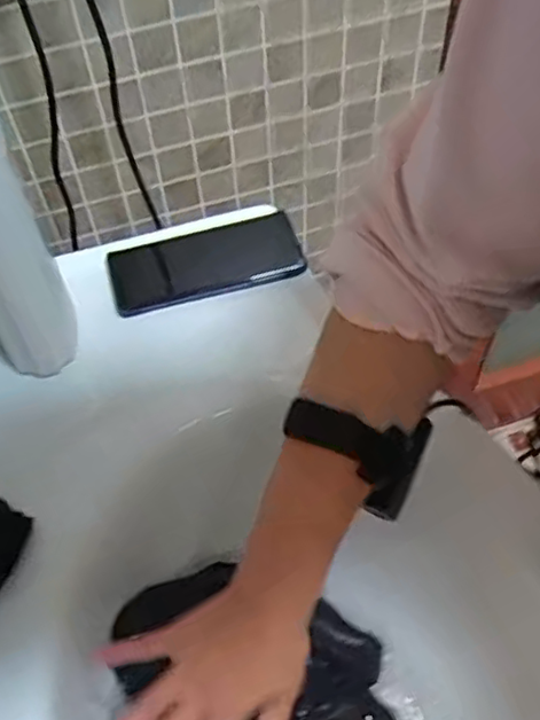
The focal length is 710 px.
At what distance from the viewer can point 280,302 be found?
2.036ft

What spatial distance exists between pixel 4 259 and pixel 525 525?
1.452 feet

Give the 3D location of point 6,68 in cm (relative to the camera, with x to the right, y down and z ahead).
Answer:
(-22.8, -25.0, 63.9)

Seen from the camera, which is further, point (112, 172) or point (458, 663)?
point (112, 172)

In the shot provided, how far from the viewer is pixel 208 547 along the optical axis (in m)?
0.56

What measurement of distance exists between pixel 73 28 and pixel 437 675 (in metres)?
0.61

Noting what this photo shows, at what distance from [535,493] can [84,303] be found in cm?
41.5

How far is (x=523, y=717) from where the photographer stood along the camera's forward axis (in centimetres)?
49.4

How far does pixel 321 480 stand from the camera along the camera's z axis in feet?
1.42

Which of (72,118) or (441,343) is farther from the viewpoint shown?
(72,118)

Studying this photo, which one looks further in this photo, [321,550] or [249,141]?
[249,141]

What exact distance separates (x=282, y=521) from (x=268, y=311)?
0.774ft

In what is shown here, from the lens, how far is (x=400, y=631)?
53.4 centimetres

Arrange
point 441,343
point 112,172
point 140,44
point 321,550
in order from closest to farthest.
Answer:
point 441,343 → point 321,550 → point 140,44 → point 112,172

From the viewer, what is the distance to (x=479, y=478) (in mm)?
563

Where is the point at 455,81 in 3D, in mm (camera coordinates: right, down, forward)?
(71, -106, 286)

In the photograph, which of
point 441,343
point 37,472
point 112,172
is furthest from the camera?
point 112,172

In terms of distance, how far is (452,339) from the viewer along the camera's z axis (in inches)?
14.62

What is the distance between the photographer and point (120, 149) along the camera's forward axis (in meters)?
0.75

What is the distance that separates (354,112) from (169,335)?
1.180 ft

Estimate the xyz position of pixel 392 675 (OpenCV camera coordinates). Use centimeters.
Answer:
(9.2, 23.7, 51.6)

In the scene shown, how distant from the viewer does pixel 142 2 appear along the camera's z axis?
25.31 inches

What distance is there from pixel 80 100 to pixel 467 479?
493 mm
